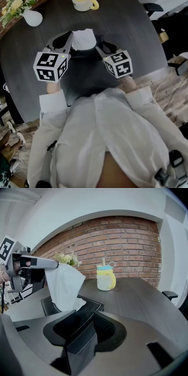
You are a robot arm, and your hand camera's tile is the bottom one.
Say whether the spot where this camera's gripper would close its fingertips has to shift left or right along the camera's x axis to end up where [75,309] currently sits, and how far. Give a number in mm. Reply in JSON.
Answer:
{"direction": "left", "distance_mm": 21}

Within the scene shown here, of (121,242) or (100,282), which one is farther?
(121,242)

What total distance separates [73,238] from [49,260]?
639mm

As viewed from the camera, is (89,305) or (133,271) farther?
(133,271)

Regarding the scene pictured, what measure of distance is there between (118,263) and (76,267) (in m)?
0.483

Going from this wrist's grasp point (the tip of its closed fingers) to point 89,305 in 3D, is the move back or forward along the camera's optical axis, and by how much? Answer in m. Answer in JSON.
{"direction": "forward", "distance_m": 0.030}

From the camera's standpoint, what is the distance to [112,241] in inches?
19.37

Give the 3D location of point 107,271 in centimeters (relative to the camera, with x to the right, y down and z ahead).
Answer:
(8.0, -6.6, 33.6)

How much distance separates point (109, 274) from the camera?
0.337 metres

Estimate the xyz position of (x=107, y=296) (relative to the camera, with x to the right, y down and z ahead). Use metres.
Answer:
(0.079, 0.084, 0.325)

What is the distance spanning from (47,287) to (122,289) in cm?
84.5

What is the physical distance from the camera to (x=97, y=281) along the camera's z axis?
1.298ft

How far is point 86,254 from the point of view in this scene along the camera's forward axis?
1.930 feet

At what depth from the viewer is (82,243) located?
54.5cm

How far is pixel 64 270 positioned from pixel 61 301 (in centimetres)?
8.0

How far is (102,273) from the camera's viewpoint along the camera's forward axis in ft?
1.136

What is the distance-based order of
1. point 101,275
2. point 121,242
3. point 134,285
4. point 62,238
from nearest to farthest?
point 101,275 < point 134,285 < point 121,242 < point 62,238

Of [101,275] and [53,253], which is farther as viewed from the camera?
[53,253]

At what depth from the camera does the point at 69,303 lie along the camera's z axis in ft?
0.407

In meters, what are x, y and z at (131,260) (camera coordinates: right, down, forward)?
(0.407, -0.221, 0.525)

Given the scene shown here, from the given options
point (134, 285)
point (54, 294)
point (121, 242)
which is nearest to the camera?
point (54, 294)

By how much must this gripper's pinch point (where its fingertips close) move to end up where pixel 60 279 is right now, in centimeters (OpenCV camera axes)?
(-6.1, -6.3, 2.2)

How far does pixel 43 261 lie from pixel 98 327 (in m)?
0.192

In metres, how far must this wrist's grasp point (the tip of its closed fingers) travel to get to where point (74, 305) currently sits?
0.036

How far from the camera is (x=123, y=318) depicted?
0.068 meters

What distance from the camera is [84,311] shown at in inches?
4.50

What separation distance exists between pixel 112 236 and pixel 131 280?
474 millimetres
